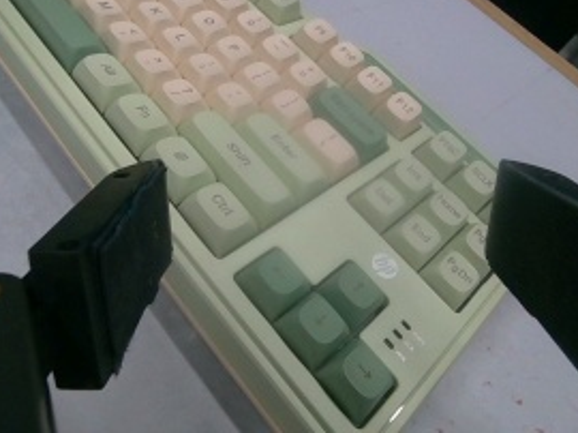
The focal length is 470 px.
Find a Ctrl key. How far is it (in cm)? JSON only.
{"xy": [213, 211], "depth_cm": 15.2}
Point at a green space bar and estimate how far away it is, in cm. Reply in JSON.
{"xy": [61, 28], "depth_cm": 18.0}
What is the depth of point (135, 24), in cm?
19.5
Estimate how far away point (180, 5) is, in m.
0.21
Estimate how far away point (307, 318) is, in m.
0.14
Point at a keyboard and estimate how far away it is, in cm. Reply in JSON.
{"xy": [174, 63], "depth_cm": 19.3}
